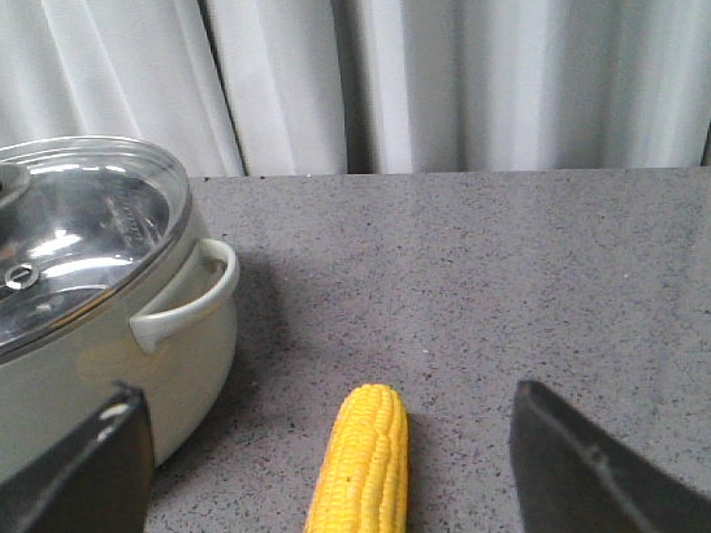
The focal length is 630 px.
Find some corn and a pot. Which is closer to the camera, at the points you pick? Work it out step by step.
Corn: pixel (354, 531), depth ≈ 29.2 cm
Pot: pixel (77, 284), depth ≈ 48.5 cm
Depths: 29.2 < 48.5
Closer: corn
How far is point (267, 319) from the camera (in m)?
0.496
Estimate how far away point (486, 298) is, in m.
0.478
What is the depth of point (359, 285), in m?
0.512
